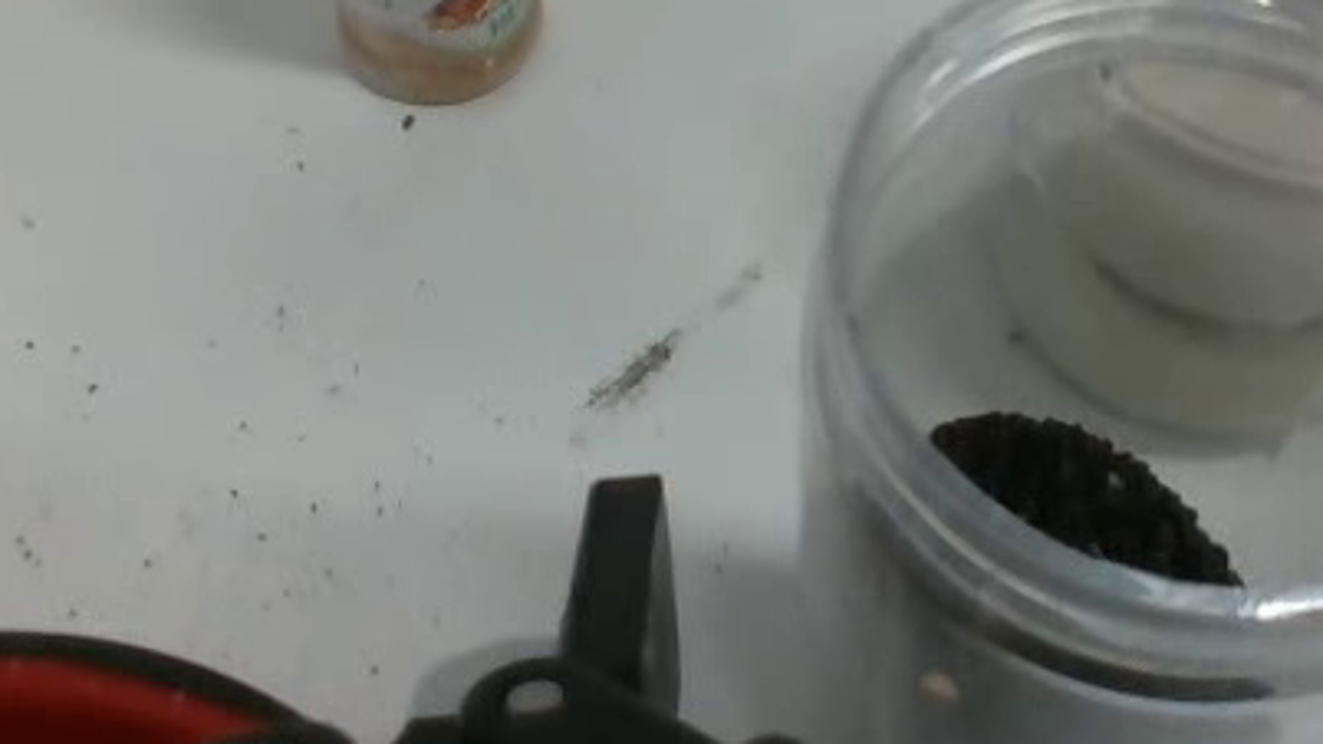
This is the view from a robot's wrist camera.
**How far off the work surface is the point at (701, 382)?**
It's 0 in up.

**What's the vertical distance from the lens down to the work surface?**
It's 12 in up.

